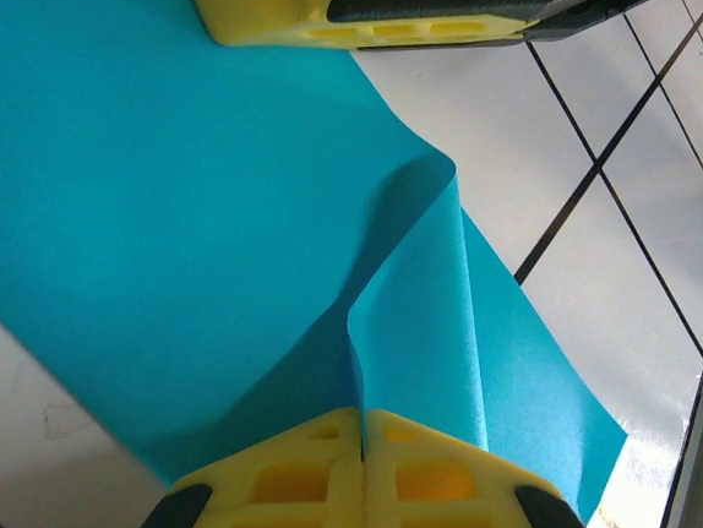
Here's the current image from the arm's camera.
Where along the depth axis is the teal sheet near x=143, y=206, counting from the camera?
roughly 0.087 meters

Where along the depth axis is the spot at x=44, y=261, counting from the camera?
roughly 0.077 meters

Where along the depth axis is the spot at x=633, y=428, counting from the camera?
roughly 0.164 meters

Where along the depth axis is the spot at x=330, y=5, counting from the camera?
roughly 0.076 meters

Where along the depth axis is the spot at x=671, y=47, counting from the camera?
roughly 0.271 meters

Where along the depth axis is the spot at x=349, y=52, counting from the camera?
roughly 0.125 meters

